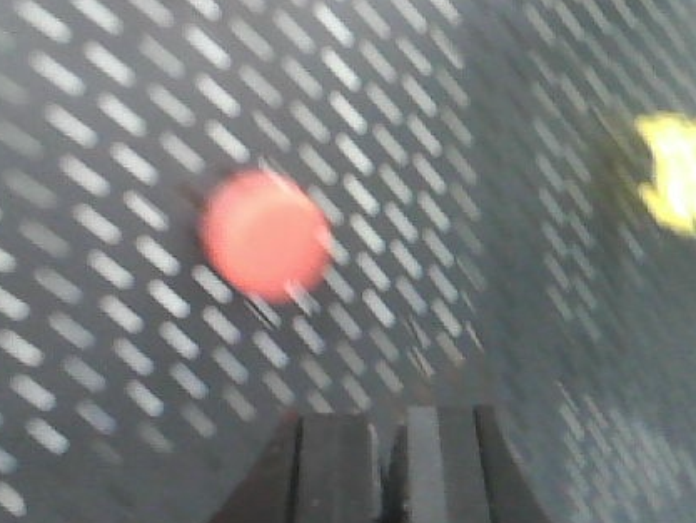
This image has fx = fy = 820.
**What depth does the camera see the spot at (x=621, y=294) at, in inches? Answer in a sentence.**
It's 15.8 inches away.

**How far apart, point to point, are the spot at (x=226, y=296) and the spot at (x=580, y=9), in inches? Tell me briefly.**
Around 7.7 inches, point to point.

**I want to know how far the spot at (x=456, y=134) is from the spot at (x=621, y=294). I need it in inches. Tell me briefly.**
About 5.3 inches, straight-line.

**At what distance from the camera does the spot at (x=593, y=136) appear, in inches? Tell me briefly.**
About 14.5 inches.

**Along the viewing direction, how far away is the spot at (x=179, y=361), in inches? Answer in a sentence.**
I'd estimate 11.4 inches.

